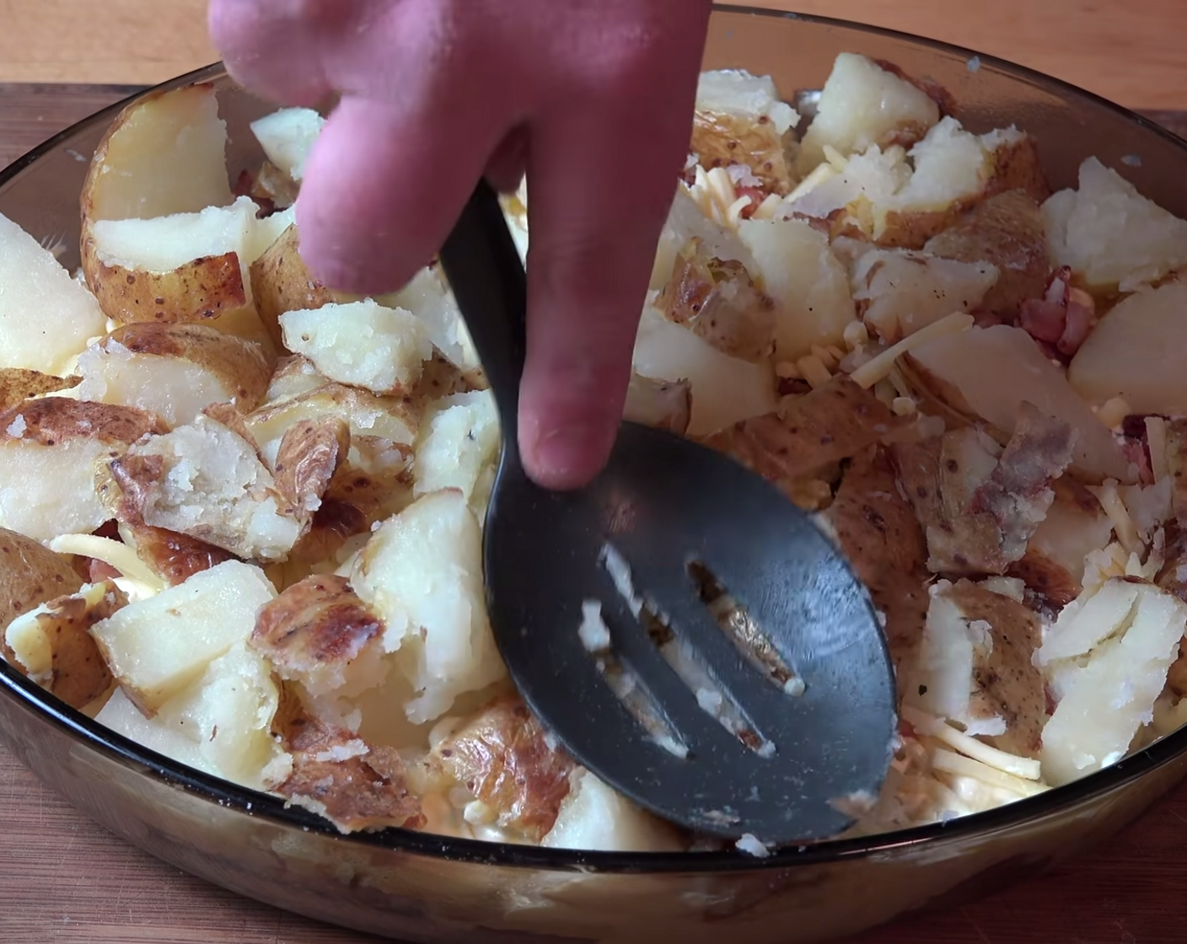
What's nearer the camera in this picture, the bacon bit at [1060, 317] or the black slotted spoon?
The black slotted spoon
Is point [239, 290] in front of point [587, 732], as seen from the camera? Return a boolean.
False
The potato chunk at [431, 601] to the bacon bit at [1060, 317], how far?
6.4 inches
